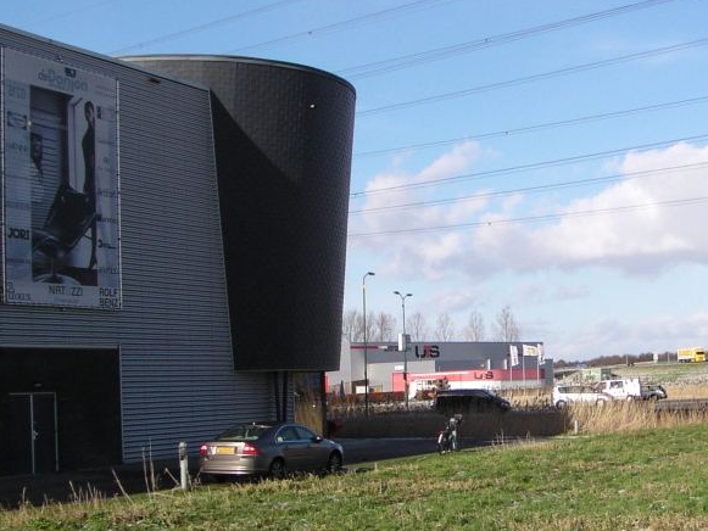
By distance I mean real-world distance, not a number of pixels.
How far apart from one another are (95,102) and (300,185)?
26.6ft

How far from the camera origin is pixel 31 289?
26896mm

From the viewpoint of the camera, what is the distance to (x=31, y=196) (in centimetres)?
2707

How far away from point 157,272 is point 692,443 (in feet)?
56.0

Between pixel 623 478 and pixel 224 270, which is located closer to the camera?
pixel 623 478

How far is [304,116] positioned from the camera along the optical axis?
35.0 m

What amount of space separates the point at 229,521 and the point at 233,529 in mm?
908

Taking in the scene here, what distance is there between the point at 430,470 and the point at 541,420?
16102 millimetres

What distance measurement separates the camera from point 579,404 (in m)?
39.2

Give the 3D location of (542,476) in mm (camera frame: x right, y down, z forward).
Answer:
(4040, 4527, 20679)

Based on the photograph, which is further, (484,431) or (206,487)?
(484,431)

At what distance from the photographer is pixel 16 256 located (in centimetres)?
2651

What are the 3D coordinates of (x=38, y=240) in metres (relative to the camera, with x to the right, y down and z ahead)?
(-8.47, -0.65, 27.21)

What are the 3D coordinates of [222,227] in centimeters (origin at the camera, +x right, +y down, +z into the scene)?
(-441, -128, 3360)

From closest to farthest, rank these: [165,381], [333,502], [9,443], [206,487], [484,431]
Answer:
[333,502] → [206,487] → [9,443] → [165,381] → [484,431]

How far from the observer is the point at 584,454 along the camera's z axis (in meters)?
25.6

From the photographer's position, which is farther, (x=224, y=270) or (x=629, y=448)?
(x=224, y=270)

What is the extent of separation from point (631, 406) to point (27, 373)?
75.7 ft

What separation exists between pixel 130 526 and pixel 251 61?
21.9 m

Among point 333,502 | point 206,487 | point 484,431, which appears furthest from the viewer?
point 484,431

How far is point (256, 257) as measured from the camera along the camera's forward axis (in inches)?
1336

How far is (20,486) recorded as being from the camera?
2392cm

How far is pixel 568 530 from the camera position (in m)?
13.0
